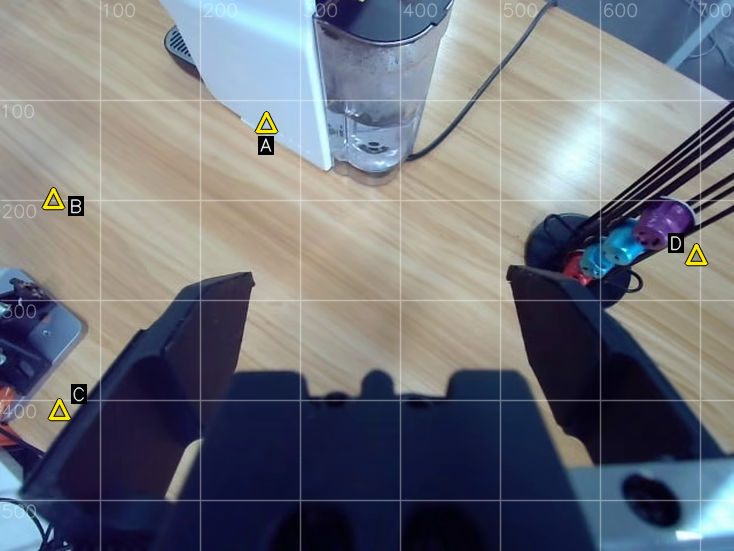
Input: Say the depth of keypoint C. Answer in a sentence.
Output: Its depth is about 30.0 centimetres.
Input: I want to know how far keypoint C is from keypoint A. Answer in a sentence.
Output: It's about 34.1 centimetres.
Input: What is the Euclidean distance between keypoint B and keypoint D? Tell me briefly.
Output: Roughly 71.0 centimetres.
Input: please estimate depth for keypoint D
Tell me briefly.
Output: Approximately 37.4 centimetres.
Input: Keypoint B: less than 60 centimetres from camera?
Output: yes
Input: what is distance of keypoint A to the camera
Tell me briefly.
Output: Around 36.7 centimetres.
